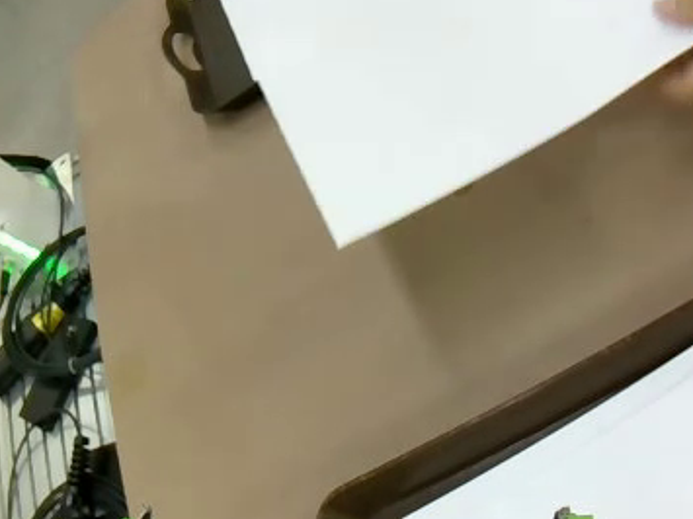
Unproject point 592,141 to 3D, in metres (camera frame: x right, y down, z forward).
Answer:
(0.189, -0.093, 0.519)

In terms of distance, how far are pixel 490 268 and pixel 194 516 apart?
0.29 meters

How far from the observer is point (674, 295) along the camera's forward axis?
43.4 cm

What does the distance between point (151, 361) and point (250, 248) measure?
0.433ft

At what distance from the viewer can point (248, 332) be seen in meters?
0.57

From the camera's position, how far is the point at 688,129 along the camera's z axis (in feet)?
1.60

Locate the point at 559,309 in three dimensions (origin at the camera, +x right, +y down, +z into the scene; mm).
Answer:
(145, 33, 465)

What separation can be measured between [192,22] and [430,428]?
1.954ft

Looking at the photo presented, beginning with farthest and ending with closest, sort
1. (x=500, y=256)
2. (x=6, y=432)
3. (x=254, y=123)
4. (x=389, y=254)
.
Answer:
1. (x=6, y=432)
2. (x=254, y=123)
3. (x=389, y=254)
4. (x=500, y=256)

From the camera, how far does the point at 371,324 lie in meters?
0.52

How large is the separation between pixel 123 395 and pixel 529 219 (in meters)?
0.37

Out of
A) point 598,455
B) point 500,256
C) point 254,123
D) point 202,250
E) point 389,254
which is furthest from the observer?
point 254,123

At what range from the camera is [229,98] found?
680 millimetres

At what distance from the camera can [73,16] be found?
10.098 feet

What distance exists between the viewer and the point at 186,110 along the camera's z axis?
0.75m

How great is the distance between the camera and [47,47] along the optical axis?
9.949 ft

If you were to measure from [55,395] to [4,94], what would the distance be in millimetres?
2697

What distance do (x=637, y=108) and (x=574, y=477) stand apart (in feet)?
0.96

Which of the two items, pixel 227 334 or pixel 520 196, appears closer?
pixel 520 196

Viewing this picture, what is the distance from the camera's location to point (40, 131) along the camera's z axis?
266.8 centimetres

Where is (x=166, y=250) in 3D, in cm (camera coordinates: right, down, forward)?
(-17.0, -1.0, 65.4)

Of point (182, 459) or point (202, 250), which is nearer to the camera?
point (182, 459)

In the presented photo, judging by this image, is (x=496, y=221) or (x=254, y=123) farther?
(x=254, y=123)
